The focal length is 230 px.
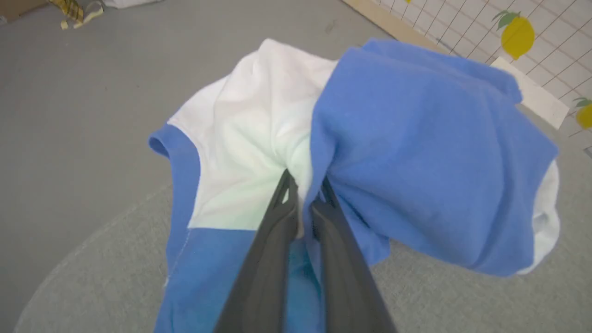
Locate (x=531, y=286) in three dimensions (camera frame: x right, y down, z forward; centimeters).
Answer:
(18.0, 9.9, 16.0)

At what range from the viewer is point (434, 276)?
0.167 metres

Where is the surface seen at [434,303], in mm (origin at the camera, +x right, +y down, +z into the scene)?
(100, 105, 157)

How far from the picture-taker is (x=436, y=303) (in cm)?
15.8

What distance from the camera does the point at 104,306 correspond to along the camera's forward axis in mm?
166

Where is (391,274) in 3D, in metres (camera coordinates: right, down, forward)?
(0.072, 0.089, 0.169)

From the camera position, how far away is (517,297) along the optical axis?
15.7 centimetres

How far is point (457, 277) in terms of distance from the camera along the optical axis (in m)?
0.165

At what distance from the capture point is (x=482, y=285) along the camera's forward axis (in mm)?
162

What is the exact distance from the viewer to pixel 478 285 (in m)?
0.162

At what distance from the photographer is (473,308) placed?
15.4 centimetres

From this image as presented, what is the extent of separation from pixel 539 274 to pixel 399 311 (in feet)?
0.395

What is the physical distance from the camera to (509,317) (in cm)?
15.0
